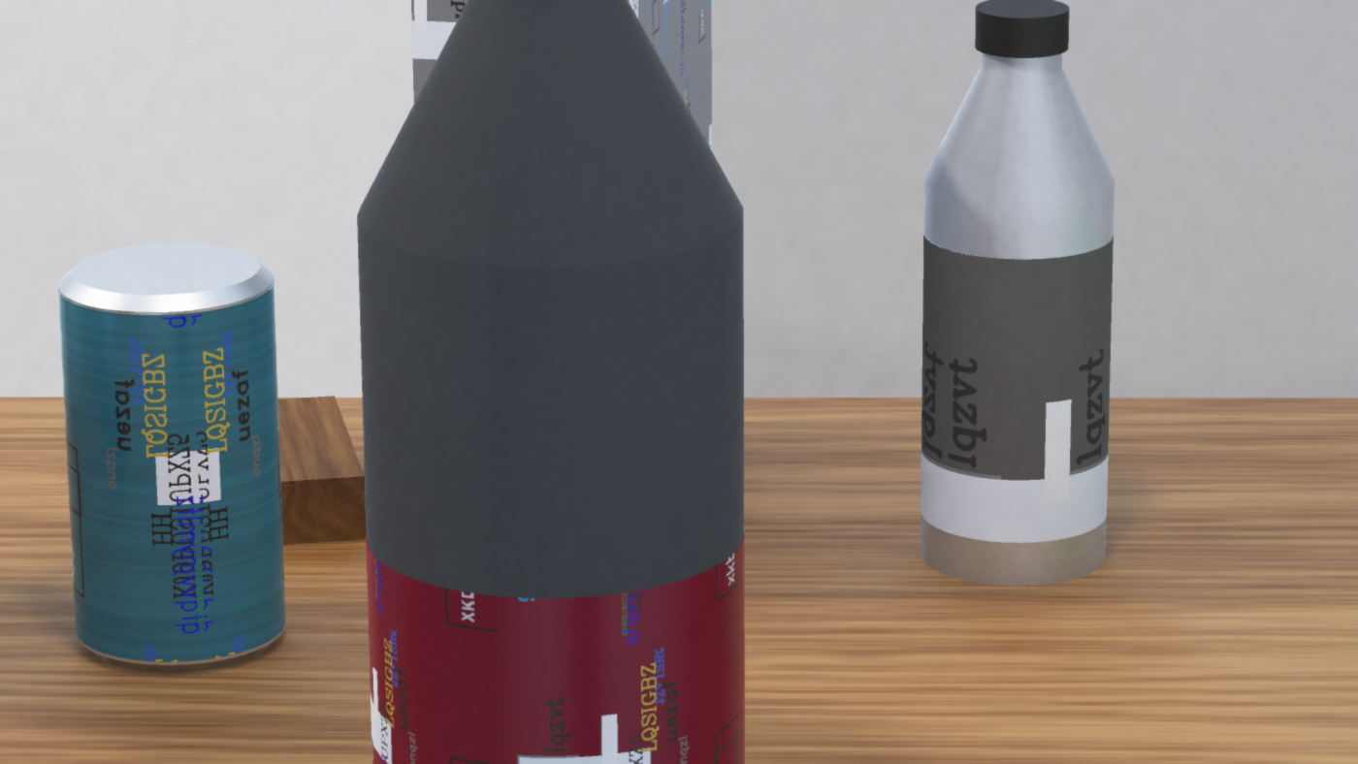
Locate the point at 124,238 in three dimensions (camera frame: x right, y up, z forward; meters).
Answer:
(-0.313, 0.081, 2.499)

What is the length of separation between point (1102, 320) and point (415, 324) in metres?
0.489

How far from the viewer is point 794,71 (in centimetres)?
411.8

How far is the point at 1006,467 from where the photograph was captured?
4.685 feet

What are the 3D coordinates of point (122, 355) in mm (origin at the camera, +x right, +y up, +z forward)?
(-168, 8, 1337)

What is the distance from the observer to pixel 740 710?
40.67 inches

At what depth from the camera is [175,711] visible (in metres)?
1.340

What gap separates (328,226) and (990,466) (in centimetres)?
111.2

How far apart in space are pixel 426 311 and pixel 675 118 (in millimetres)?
71

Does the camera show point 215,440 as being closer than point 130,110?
Yes

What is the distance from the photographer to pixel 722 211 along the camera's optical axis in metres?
0.991

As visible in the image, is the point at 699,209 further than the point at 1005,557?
No

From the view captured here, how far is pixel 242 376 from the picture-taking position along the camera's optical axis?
1.349 metres

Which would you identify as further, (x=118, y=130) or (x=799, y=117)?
(x=799, y=117)

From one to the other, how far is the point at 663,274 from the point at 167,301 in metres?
0.390

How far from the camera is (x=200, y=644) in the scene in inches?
53.76

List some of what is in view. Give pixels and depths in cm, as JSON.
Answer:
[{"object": "can", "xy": [173, 456], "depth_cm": 134.6}]

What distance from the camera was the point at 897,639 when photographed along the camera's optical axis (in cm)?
139.5
